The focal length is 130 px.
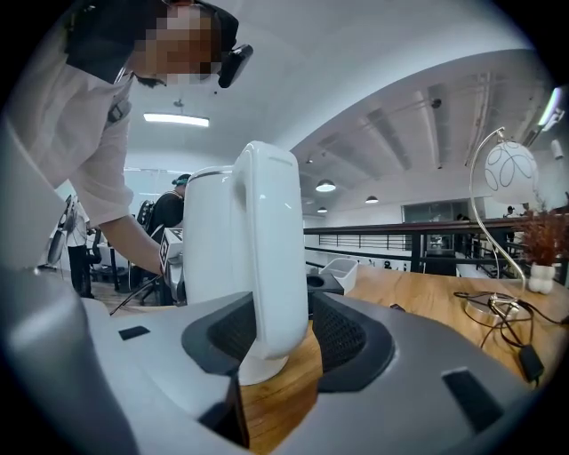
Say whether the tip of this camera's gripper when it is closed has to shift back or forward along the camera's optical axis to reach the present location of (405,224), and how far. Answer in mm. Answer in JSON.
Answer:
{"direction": "forward", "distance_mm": 646}

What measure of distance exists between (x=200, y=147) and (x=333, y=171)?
477.7 cm

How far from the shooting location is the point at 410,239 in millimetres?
4538

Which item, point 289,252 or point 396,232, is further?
point 396,232

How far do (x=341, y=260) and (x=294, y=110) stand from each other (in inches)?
96.27

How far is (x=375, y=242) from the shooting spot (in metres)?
5.729

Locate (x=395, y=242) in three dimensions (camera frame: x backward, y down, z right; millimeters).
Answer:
(-5015, 729, 4911)

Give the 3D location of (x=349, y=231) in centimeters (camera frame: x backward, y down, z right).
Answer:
(-112.1, 5.0, 57.0)

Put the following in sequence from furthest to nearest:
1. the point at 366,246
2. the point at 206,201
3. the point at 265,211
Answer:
the point at 366,246 > the point at 206,201 > the point at 265,211

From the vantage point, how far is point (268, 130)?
263.9 centimetres

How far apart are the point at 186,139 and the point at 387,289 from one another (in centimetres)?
454.0

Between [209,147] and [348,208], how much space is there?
20.636 feet

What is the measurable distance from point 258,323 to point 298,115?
2.449 metres

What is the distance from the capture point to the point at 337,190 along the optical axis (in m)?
6.658

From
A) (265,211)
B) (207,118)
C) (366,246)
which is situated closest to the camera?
(265,211)

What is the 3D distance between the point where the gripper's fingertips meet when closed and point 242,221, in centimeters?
6.3

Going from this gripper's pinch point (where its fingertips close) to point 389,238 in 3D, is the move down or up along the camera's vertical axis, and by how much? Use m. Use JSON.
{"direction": "down", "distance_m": 0.526}

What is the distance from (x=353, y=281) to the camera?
0.411 metres

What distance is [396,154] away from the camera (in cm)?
354.7

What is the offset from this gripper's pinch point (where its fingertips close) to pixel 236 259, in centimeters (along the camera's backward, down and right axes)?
(-0.1, -2.5, -3.4)

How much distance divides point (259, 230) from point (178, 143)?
4.448 meters

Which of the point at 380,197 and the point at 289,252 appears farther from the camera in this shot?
the point at 380,197

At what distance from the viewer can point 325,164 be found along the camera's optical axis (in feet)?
15.201

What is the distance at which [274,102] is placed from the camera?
7.520 feet

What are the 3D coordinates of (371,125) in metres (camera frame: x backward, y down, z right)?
(-2.681, -2.630, 2.249)

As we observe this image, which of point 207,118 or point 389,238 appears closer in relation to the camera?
point 207,118

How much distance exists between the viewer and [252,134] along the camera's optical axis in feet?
10.476
